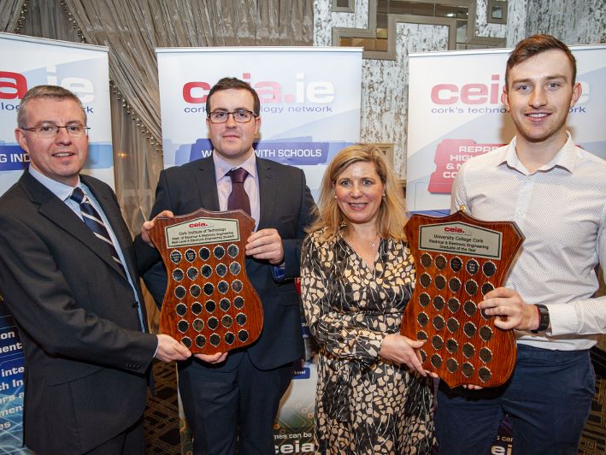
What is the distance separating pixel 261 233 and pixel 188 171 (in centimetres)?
64

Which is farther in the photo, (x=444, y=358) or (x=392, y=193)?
(x=392, y=193)

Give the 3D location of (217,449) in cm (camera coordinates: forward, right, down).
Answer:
(209, -42, 109)

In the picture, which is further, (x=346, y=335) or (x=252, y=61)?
(x=252, y=61)

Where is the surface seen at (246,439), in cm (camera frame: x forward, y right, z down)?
(221, -29, 109)

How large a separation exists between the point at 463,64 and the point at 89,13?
3.47 m

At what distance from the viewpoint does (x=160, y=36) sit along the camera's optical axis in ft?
13.9

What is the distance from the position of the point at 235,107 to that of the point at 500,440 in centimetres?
283

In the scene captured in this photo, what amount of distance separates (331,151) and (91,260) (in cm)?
196

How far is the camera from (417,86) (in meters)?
3.33

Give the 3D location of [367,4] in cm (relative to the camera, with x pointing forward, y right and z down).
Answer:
(445, 68, -233)

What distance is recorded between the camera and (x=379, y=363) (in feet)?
6.17

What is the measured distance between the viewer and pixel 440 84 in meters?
3.28

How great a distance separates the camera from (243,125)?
2218mm

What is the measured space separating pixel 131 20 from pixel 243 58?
1.81 metres

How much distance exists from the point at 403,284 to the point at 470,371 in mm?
443

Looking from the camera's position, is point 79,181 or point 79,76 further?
point 79,76

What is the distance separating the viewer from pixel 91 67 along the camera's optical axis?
310cm

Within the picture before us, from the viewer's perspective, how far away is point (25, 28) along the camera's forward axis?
4.01 meters

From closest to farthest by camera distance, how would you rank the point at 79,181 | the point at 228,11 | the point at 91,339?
the point at 91,339, the point at 79,181, the point at 228,11

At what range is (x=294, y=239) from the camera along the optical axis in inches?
89.7

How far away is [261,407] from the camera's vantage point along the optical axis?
2.16m

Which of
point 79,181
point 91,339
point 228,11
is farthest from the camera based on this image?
point 228,11
